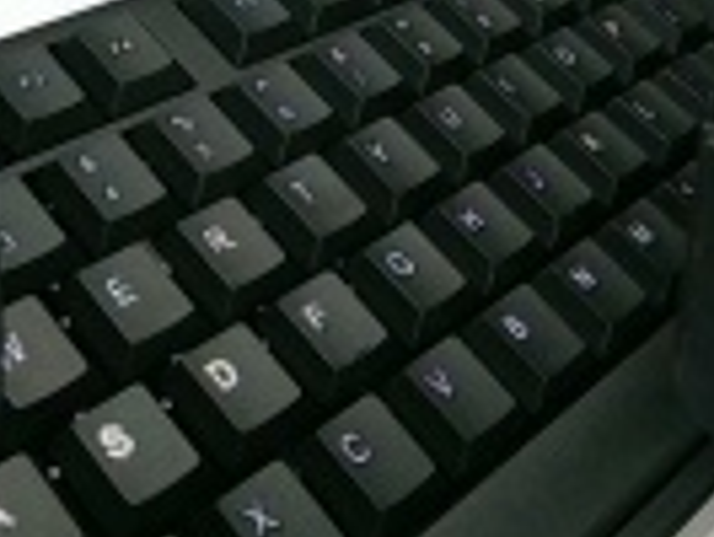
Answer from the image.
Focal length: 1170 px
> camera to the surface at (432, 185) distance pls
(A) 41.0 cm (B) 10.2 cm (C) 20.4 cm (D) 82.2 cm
C
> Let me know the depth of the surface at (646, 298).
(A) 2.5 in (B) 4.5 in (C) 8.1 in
C
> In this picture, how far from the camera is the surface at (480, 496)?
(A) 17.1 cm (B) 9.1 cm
A
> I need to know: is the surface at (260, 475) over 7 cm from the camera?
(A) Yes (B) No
A
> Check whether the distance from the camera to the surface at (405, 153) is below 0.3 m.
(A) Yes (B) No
A
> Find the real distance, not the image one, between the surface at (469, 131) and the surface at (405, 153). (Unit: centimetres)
1.6 cm
